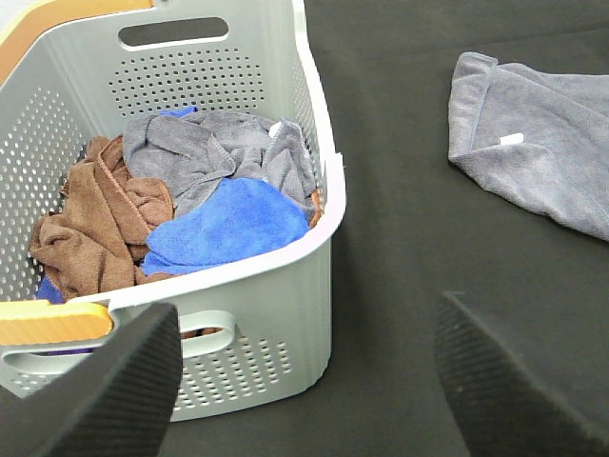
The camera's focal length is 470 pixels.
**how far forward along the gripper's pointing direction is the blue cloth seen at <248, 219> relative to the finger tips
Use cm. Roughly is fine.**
It's 29 centimetres.

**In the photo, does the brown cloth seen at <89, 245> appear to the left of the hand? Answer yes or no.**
Yes

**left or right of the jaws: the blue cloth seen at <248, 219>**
Left, as far as I can tell.

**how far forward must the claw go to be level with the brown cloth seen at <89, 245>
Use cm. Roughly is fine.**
27 centimetres or so.

